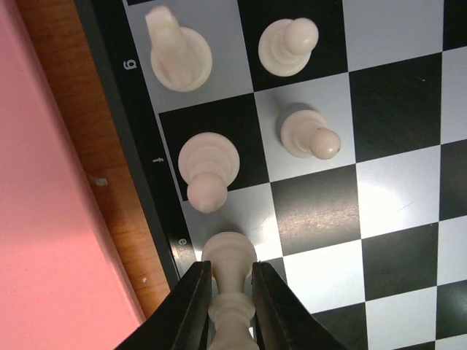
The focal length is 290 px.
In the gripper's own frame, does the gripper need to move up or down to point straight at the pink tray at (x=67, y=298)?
Down
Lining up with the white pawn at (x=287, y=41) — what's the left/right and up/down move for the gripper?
1.3 cm right, 7.2 cm up
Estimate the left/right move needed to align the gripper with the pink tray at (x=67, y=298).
7.4 cm left
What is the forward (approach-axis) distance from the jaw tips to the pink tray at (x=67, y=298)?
Approximately 2.0 cm
